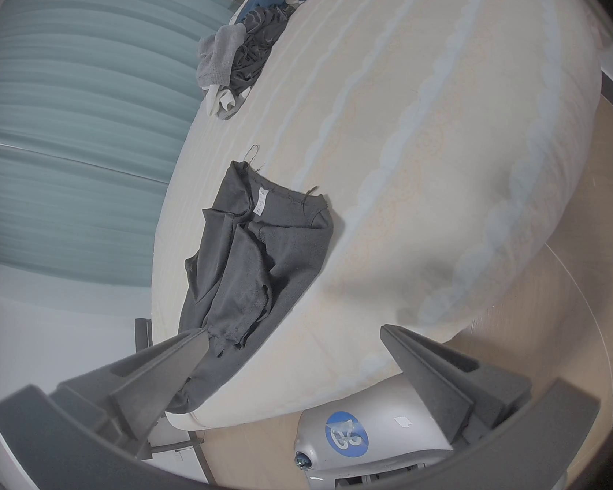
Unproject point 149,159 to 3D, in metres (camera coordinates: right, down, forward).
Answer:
(-1.302, -0.713, 1.185)

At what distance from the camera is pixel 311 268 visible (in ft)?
0.463

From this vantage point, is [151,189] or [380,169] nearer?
[380,169]

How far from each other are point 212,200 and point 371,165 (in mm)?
316

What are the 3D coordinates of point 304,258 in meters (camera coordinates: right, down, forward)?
(-0.001, 0.010, 0.141)

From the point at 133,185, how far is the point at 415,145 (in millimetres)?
2007

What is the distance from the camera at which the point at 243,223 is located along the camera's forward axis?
0.217 metres

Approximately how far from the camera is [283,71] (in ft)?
0.762

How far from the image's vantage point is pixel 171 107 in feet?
3.340

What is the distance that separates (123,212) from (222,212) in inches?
77.31

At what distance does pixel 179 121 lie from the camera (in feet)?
3.682

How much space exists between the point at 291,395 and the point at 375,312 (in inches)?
4.92

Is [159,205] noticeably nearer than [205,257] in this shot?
No

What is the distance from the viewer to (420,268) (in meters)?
0.099

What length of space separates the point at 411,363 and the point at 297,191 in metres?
0.156

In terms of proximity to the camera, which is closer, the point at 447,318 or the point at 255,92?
the point at 447,318

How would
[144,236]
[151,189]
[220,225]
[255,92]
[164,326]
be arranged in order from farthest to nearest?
[144,236], [151,189], [164,326], [255,92], [220,225]

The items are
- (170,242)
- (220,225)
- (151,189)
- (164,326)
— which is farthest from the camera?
(151,189)

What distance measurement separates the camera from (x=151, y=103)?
0.906 metres

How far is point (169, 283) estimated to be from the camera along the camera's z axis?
55.3 cm

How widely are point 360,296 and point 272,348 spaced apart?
0.105m

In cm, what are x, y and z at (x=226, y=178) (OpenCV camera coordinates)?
(-11.3, -9.5, 24.7)

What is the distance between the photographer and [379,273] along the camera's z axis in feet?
0.373
